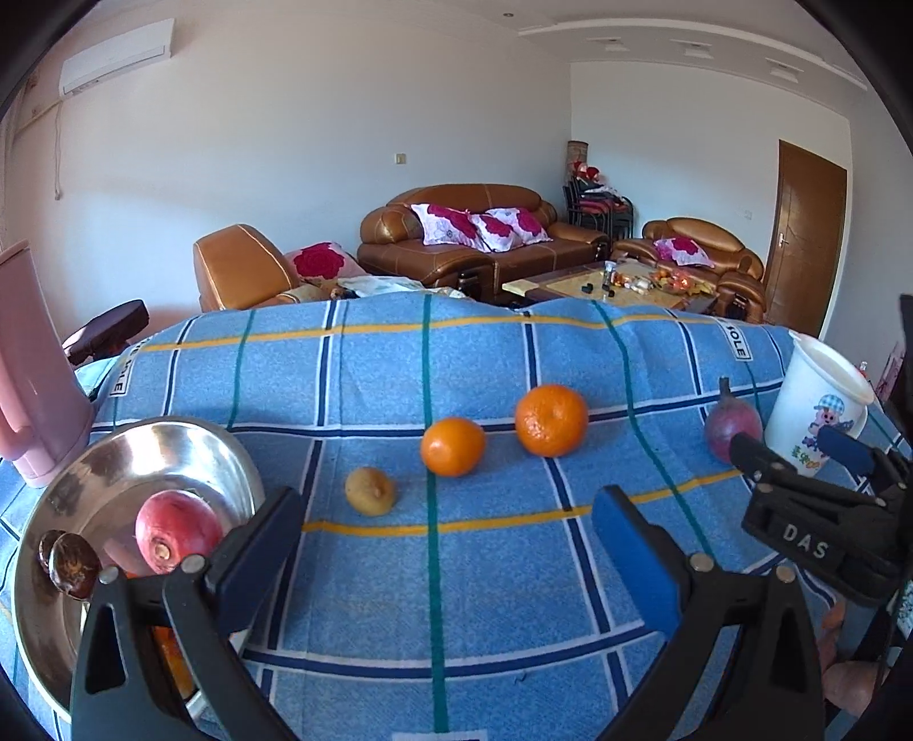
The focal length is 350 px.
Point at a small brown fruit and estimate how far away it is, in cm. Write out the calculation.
Location: (370, 491)
Edges: (344, 491), (396, 491)
Span in the image = 396 − 344 = 52 px
Actual span ≈ 2.8 cm
Distance = focal length × actual span ÷ span in the image = 350 × 2.8 ÷ 52 = 18.8 cm
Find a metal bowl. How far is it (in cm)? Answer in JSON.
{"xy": [189, 450], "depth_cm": 19.2}
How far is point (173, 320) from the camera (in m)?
1.729
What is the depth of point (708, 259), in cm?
232.4
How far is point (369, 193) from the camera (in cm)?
227.3
